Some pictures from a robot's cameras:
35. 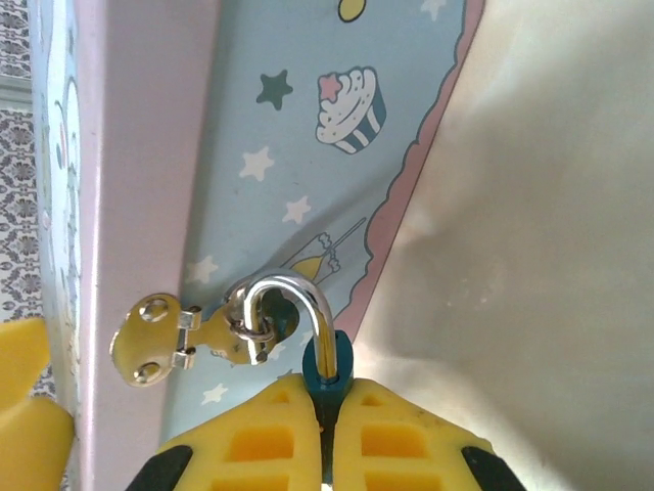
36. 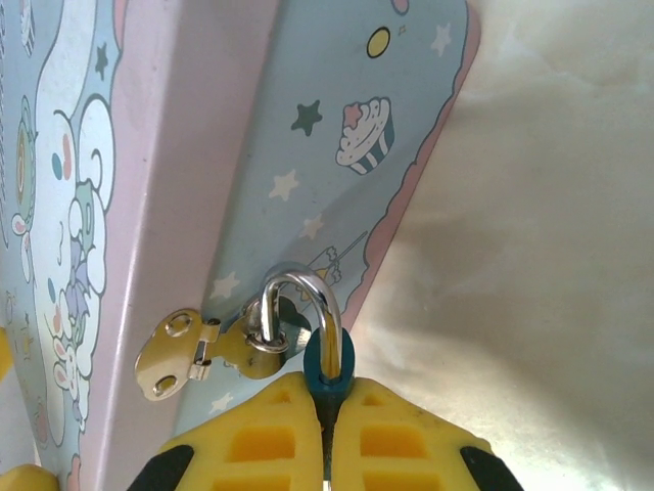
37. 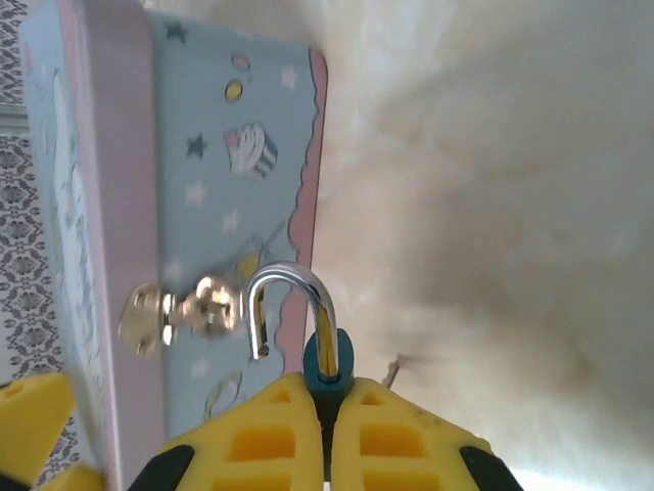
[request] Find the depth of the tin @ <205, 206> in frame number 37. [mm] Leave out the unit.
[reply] 119
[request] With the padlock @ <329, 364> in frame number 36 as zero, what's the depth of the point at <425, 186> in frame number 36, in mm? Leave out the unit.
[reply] 25
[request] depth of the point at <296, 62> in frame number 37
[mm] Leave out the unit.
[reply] 132
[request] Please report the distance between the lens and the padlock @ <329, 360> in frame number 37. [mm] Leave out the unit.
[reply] 84
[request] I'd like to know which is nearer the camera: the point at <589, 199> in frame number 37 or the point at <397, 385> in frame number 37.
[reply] point at <589, 199> in frame number 37
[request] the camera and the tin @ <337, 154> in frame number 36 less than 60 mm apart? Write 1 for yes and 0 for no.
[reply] 0
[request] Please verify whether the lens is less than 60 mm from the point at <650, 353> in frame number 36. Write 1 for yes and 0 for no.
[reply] 0
